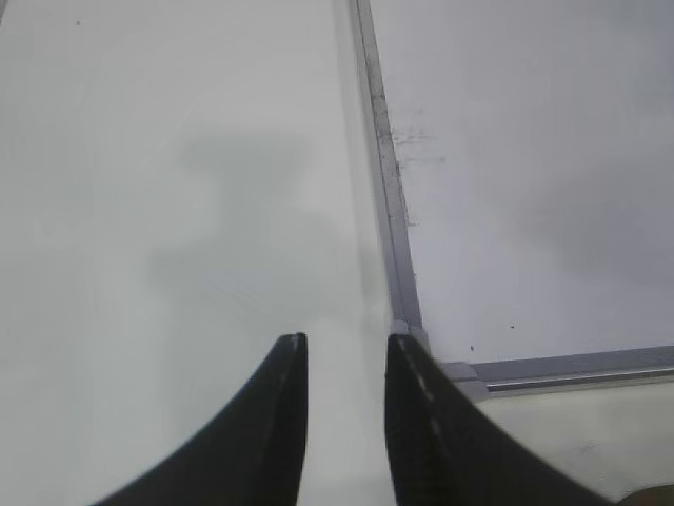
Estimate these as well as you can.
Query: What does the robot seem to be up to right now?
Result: No clear task is visible; the gripper is just open above a pale surface beside a grey-framed panel, holding nothing.
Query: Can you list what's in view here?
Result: There are two dark gripper fingers, a pale glossy surface, and a whitish panel with a grey frame and corner piece.
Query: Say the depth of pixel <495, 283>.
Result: 32.0 centimetres
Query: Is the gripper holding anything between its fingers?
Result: No, it's empty.
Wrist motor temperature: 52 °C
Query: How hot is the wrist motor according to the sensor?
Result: The wrist motor reads 52 °C.
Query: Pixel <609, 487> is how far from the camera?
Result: 27.0 centimetres
